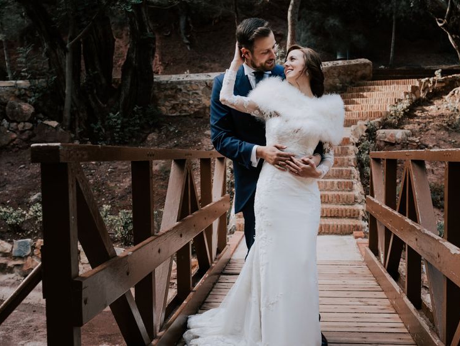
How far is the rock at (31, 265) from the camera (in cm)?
660.2
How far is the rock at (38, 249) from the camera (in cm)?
672.3
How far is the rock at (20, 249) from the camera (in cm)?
668.4
